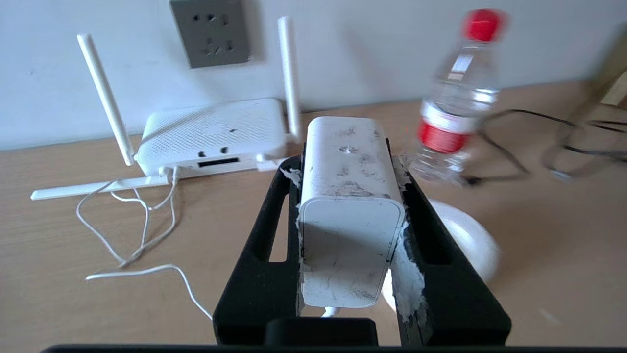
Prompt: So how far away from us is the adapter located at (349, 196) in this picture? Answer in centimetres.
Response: Depth: 8.5 centimetres.

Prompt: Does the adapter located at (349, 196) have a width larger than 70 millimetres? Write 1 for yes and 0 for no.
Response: 0

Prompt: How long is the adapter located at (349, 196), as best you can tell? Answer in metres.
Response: Around 0.068 metres long.

